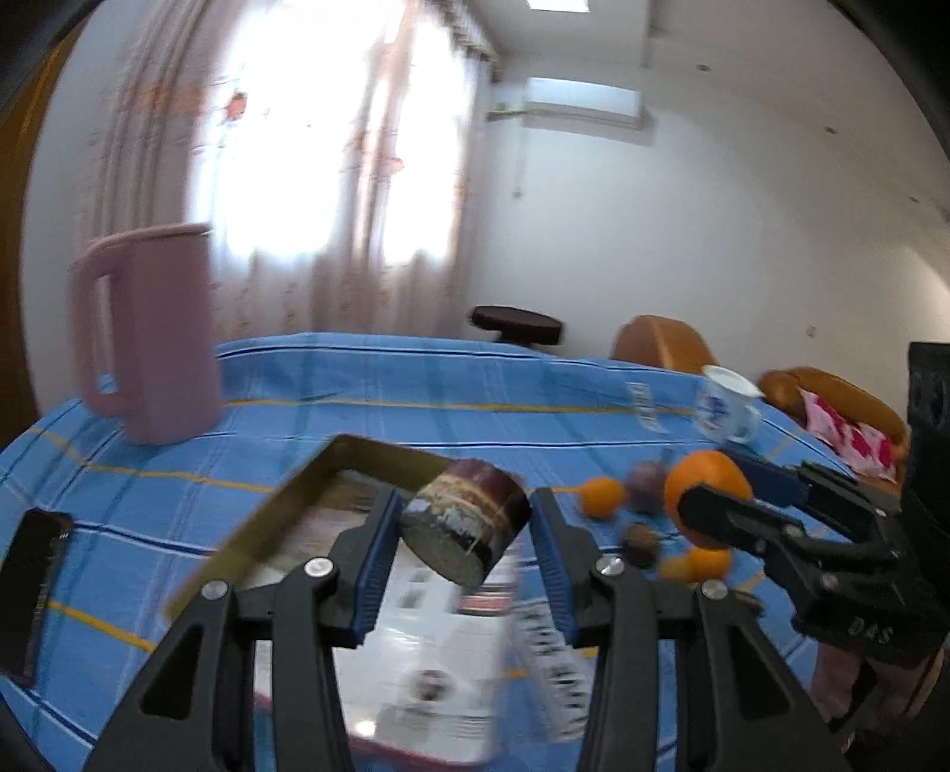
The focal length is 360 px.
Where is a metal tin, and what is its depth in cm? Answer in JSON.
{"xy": [460, 524], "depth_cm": 9.7}
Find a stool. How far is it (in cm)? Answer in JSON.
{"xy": [522, 328], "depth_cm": 209.8}
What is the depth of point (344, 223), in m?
1.219
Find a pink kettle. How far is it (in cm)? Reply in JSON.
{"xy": [166, 398], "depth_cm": 26.5}
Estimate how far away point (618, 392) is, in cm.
49.6
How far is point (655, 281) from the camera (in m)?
2.182
